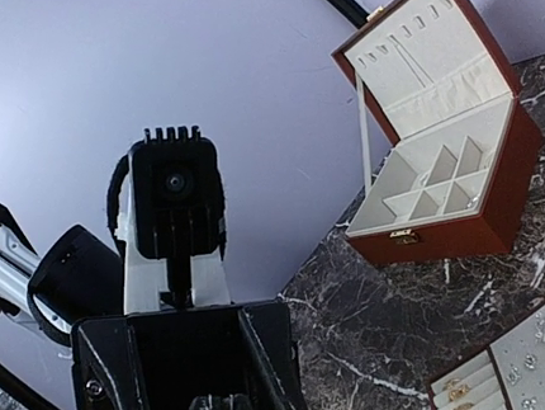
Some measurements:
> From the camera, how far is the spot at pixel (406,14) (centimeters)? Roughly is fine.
50 cm.
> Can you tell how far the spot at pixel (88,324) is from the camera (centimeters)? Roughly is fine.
15 cm.
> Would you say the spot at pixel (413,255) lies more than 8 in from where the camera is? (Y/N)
Y.
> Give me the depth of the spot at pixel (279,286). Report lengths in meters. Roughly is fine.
0.83 m.
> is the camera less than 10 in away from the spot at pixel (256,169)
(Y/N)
N.
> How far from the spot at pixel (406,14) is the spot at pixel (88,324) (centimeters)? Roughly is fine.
51 cm.
